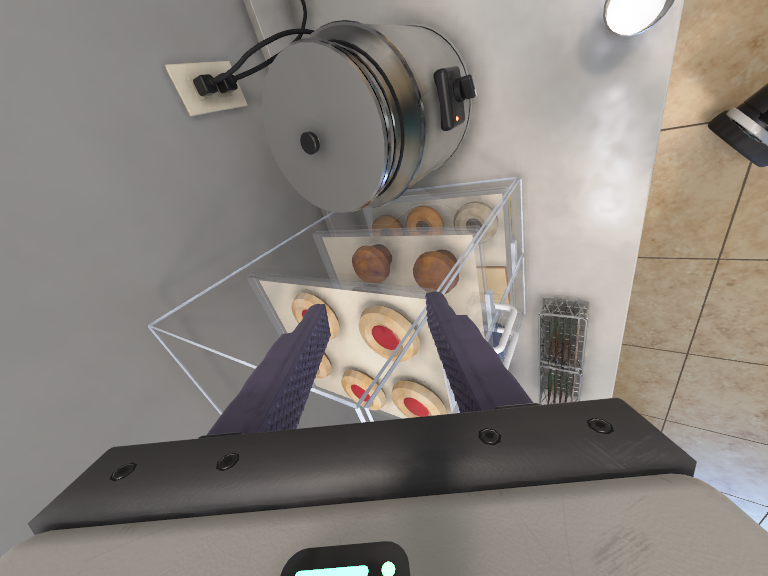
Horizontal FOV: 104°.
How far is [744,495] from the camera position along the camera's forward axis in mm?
1733

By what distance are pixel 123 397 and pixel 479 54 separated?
79.0 centimetres

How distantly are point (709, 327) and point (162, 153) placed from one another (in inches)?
80.76

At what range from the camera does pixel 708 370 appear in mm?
1461

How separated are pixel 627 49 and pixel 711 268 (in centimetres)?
131.8

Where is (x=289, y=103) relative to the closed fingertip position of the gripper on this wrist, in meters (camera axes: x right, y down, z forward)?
(-0.123, -0.268, 0.202)

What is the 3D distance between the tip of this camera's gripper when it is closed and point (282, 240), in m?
0.53

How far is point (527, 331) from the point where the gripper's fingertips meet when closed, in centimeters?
67.5

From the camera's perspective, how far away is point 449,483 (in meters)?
0.06

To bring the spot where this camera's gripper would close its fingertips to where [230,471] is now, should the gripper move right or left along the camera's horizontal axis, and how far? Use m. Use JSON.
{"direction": "left", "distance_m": 0.028}

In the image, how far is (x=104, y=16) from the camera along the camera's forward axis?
41.1cm

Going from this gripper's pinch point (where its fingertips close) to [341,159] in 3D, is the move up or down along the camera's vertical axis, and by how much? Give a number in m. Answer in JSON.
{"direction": "up", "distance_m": 0.194}

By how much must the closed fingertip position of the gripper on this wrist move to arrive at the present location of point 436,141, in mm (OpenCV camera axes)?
(85, -244, 259)

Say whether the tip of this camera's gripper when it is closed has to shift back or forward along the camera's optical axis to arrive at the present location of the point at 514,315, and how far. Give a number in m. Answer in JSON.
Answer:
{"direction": "forward", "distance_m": 0.250}

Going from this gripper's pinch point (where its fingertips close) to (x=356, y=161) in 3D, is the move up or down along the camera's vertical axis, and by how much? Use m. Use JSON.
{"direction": "up", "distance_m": 0.188}

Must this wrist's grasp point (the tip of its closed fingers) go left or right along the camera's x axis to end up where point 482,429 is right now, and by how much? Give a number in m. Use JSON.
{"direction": "right", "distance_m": 0.027}

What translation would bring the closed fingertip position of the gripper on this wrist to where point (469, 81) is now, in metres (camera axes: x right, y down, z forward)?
(0.126, -0.310, 0.221)

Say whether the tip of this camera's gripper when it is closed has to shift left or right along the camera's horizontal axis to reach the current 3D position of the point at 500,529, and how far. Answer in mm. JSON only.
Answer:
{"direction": "right", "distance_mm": 23}

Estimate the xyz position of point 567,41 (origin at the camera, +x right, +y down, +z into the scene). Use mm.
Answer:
(270, -363, 446)

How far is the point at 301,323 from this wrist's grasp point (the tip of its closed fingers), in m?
0.06
